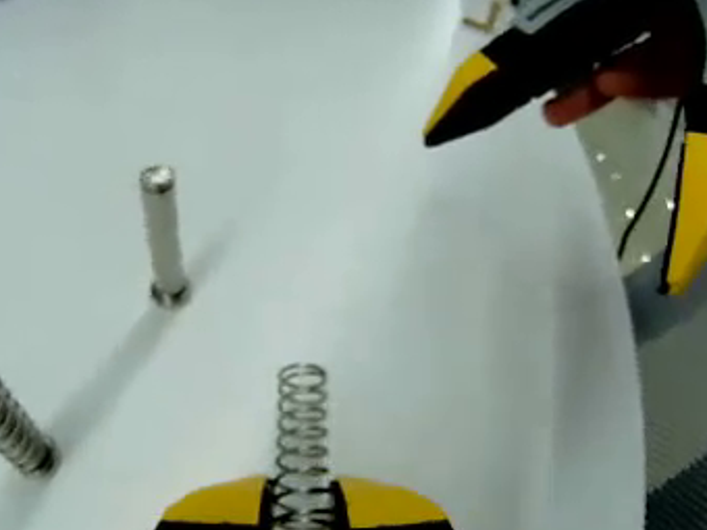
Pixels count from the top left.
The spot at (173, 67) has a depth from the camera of 0.33 metres.
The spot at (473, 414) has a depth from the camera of 0.16 metres.
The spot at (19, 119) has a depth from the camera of 0.24 metres.
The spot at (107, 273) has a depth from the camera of 0.17 metres.
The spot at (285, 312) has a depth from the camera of 0.17 metres.
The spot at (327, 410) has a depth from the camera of 0.15 metres.
